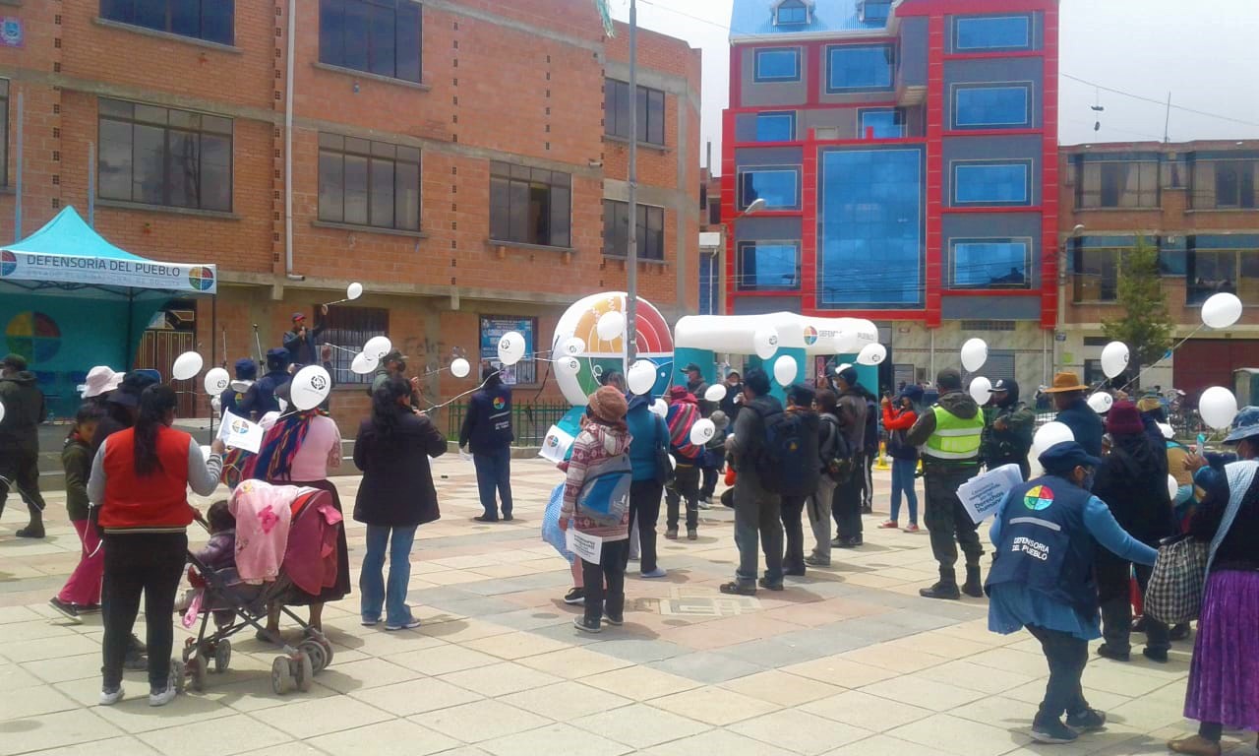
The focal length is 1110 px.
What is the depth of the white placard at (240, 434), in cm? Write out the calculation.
Opposite edges: (218, 427), (261, 441)
True span: about 27.3 cm
Span in pixels = sqrt((261 - 218)^2 + (441 - 427)^2) = 45 px
Distance = focal length * true span / span in pixels = 1110 * 27.3 / 45 = 673.4 cm
